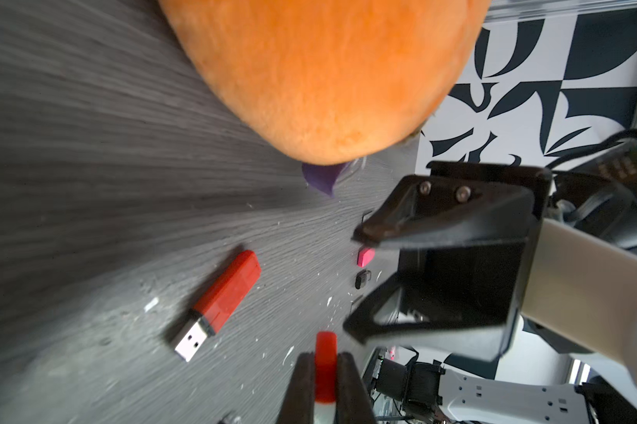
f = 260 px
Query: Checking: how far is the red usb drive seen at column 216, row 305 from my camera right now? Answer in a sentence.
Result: The camera sees the red usb drive seen at column 216, row 305 at a depth of 11.9cm.
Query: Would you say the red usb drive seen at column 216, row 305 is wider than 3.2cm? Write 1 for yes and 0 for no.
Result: 0
